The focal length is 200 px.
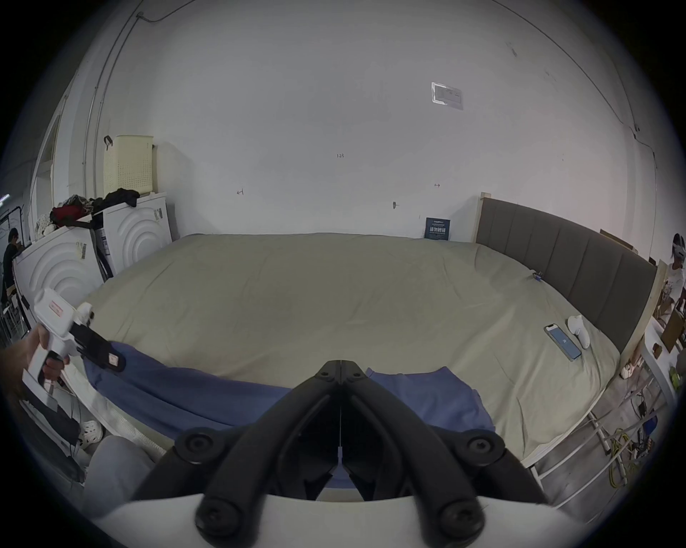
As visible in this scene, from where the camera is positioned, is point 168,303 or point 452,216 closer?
point 168,303

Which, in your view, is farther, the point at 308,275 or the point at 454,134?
the point at 454,134

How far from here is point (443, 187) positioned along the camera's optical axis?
43.47 inches

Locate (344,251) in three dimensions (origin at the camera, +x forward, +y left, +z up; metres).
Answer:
(0.850, -0.006, 0.096)

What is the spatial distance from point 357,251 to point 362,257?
2.85 inches

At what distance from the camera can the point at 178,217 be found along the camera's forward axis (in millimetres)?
1175

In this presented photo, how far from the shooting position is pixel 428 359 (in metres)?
0.339

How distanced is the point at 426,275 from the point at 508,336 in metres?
0.340

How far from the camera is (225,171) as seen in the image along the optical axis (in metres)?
1.064

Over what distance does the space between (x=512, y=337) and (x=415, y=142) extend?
1.130 meters

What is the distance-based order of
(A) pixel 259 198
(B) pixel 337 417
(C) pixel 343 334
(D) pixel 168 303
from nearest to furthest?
(B) pixel 337 417
(C) pixel 343 334
(D) pixel 168 303
(A) pixel 259 198

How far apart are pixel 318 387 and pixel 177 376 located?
0.986 ft

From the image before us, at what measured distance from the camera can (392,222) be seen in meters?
1.210

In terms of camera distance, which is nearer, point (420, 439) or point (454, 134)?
point (420, 439)

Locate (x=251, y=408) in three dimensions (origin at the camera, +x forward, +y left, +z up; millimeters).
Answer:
(204, 116, -171)

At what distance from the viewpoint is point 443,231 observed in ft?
3.986

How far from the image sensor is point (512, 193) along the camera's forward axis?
1072mm

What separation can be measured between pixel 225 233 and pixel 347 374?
4.750 ft

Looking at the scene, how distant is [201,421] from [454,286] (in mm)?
695

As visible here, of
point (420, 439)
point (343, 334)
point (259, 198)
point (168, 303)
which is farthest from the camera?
point (259, 198)

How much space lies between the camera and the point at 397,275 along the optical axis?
656 millimetres

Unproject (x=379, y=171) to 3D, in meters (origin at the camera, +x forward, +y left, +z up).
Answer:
(1.083, -0.216, 0.604)

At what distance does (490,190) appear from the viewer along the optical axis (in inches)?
42.62
